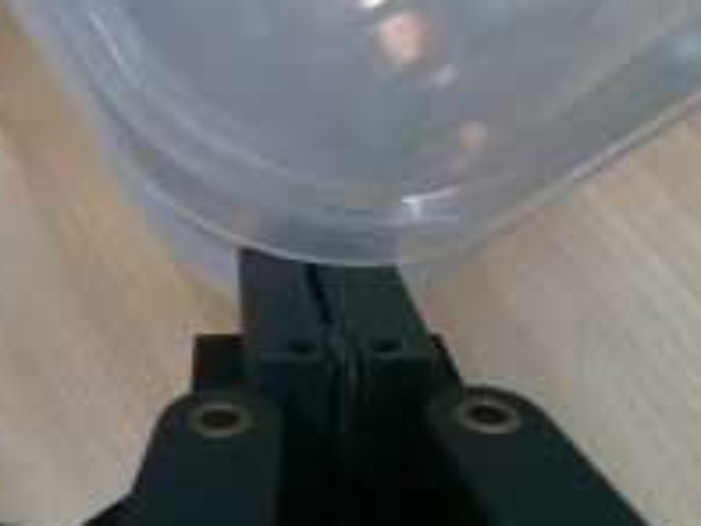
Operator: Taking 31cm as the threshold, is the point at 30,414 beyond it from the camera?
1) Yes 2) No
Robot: 2
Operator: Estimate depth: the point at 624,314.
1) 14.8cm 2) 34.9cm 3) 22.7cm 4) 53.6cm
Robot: 3
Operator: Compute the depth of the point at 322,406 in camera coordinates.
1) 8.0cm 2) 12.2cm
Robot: 1
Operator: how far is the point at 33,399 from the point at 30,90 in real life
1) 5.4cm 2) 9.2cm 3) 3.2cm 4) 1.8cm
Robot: 2
